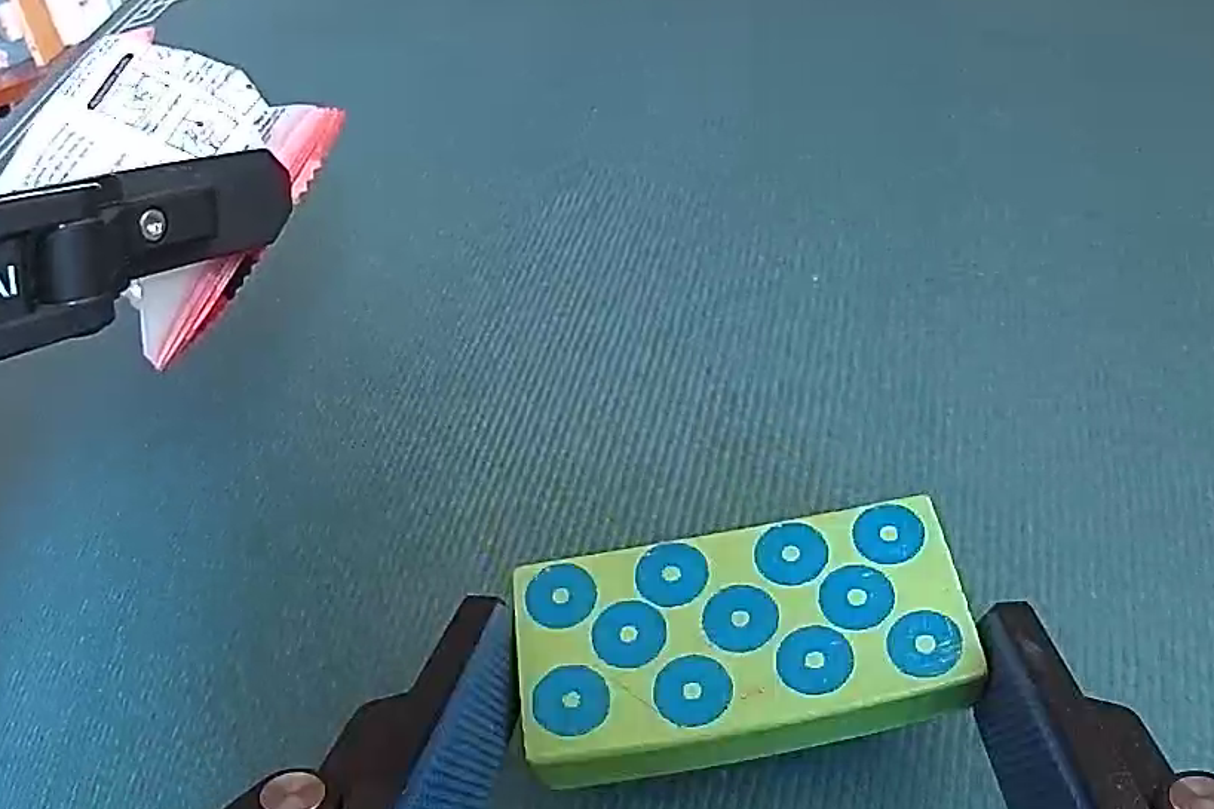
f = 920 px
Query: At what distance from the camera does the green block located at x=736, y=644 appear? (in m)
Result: 0.113
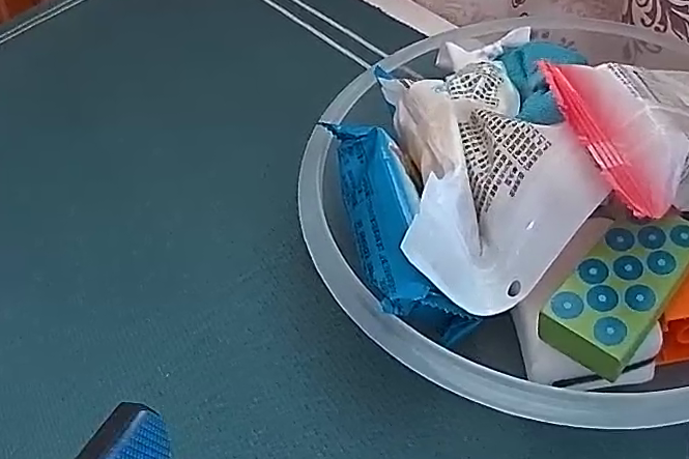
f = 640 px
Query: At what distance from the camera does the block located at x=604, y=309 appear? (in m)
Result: 0.183
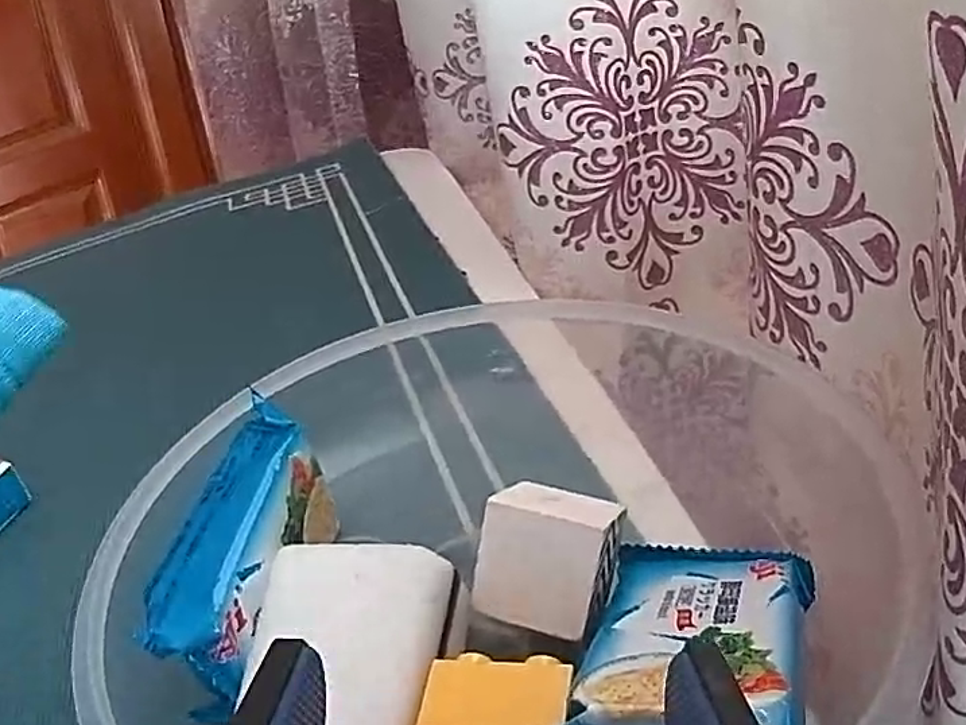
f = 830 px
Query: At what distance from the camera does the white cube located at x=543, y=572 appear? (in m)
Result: 0.196
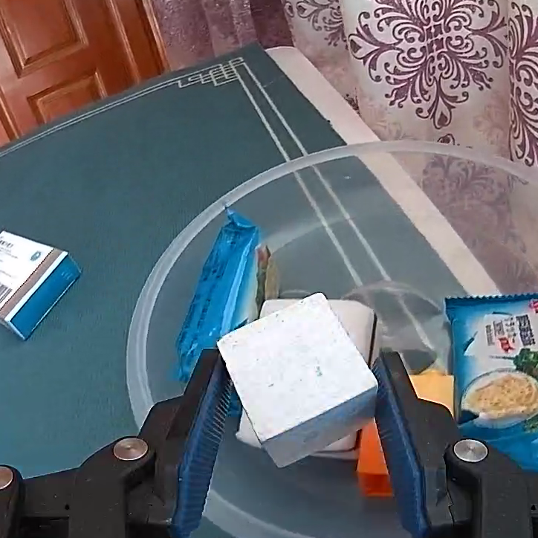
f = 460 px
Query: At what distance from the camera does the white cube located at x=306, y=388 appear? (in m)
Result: 0.103
